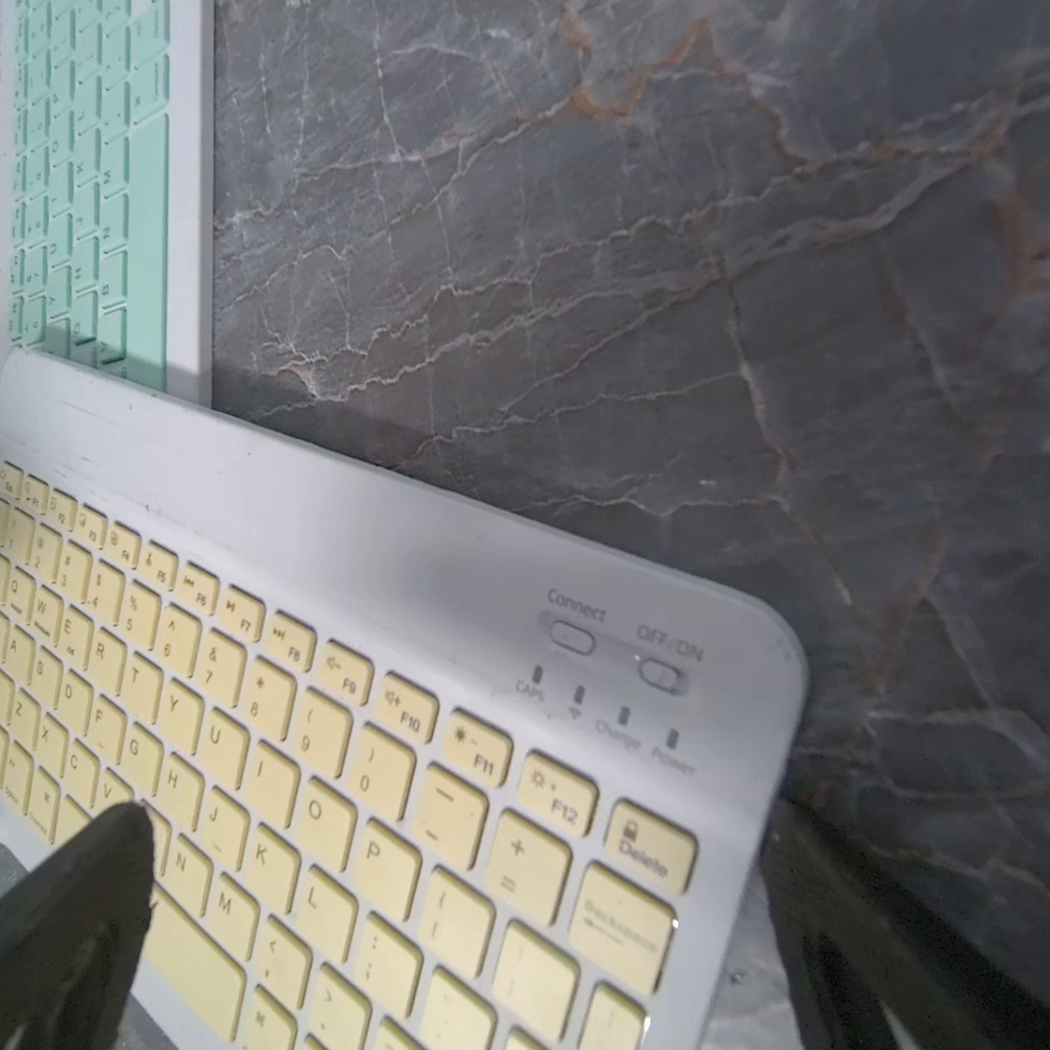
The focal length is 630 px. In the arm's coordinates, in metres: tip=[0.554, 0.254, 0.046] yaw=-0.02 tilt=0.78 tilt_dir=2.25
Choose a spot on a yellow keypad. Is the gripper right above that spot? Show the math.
Yellow keypad: pixel (376, 912)
Spot straight below the gripper: (541, 800)
Gap right in the image ≈ -0.041 m
Gap up in the image ≈ -0.031 m
Image right, in the arm's axes = (cos(yaw), sin(yaw)) = (cos(-0.02), sin(-0.02)) = (1.000, -0.020)
Image up, in the arm's axes = (-sin(yaw), cos(yaw)) = (0.020, 1.000)
Move = gap right · image right + gap up · image up = -0.041 · (1.000, -0.020) + (-0.031) · (0.020, 1.000) = (-0.042, -0.030) m
Target = tip + move = (0.554, 0.254) + (-0.042, -0.030) = (0.512, 0.224) m
Distance to move = √((-0.042)² + (-0.030)²) = 0.052 m
Lined up (within 0.02 m)? 0.052 ≥ 0.02, so no
